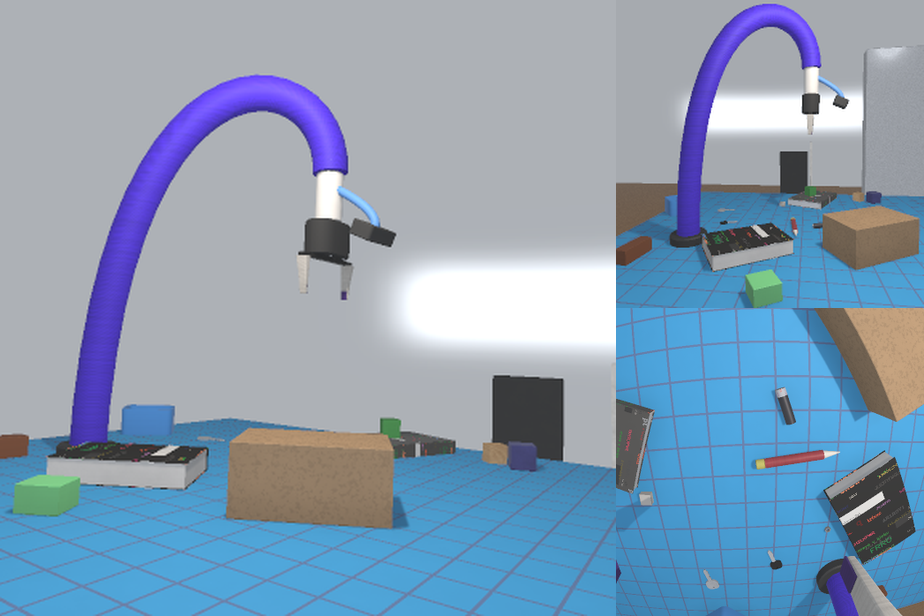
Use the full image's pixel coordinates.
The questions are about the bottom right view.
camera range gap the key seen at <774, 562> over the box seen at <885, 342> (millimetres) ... 190
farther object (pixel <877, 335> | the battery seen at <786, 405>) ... battery seen at <786, 405>
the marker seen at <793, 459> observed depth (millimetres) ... 355
